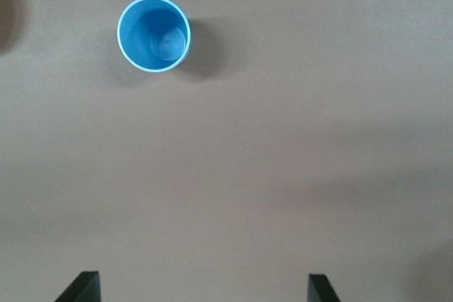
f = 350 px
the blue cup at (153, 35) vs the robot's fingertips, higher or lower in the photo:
Higher.
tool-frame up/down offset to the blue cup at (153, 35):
Up by 0.180 metres.
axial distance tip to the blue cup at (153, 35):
0.328 metres.
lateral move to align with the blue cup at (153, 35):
Left by 0.088 metres.
